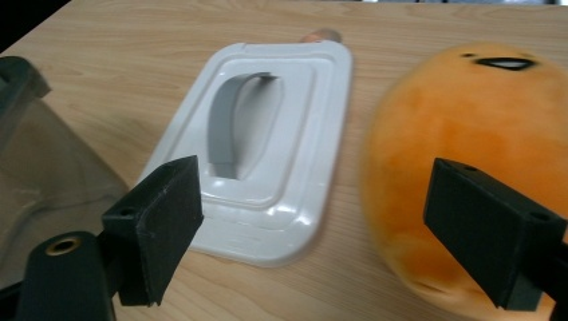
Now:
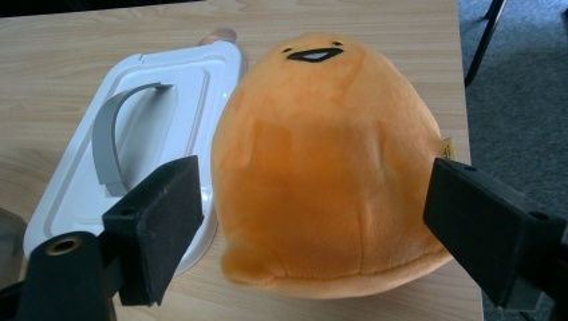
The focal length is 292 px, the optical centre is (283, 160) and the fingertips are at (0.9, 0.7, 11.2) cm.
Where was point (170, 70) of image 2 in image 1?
[275, 62]
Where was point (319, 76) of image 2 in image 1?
[526, 85]
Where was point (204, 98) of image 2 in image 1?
[311, 94]
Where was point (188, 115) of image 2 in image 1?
[295, 109]
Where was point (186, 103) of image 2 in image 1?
[293, 97]
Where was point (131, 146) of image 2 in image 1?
[238, 130]
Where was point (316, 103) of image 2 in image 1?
[531, 112]
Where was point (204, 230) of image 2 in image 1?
[312, 227]
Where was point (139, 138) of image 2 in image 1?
[245, 123]
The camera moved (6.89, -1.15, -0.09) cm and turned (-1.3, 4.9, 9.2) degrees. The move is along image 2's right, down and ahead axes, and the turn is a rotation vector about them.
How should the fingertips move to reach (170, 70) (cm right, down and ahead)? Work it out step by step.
Same point in image 1: (275, 62)
Lens distortion: small
Corrected for the turn = (275, 62) rotated by (1.3, -4.9, -9.2) degrees = (233, 58)
Parallax in x = 233 - 170 = 63 px
Pixels from centre = 233 - 283 = -50 px
Depth = (focal length · move right - pixels from centre · move ahead) / parallax = (292 · 6.89 - (-50) · (-0.09)) / 63 = (2011.88 - 4.5) / 63 = 2007.38 / 63 = 31.9 cm
Right of the camera = (x - centre x) · depth / focal length = (170 - 283) · 31.9 / 292 = -12.3 cm
Down from the camera = (y - centre y) · depth / focal length = (70 - 160) · 31.9 / 292 = -9.8 cm
From the fingertips = (right, down, depth) - fingertips = (-12.3, -9.8, 31.9) - (0.9, 0.7, 11.2) = (-13.2, -10.5, 20.7) cm
Between the fingers? no
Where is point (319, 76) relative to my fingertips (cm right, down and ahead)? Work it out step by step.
Same point in image 1: (526, 85)
Lens distortion: small
Corrected for the turn = (526, 85) rotated by (1.3, -4.9, -9.2) degrees = (474, 49)
Parallax in x = 474 - 319 = 155 px
Pixels from centre = 474 - 283 = 191 px
Depth = (focal length · move right - pixels from centre · move ahead) / parallax = (292 · 6.89 - 191 · (-0.09)) / 155 = (2011.88 - (-17.19)) / 155 = 2029.07 / 155 = 13.1 cm
Right of the camera = (x - centre x) · depth / focal length = (319 - 283) · 13.1 / 292 = 1.6 cm
Down from the camera = (y - centre y) · depth / focal length = (76 - 160) · 13.1 / 292 = -3.8 cm
From the fingertips = (right, down, depth) - fingertips = (1.6, -3.8, 13.1) - (0.9, 0.7, 11.2) = (0.7, -4.5, 1.9) cm
Between the fingers? no
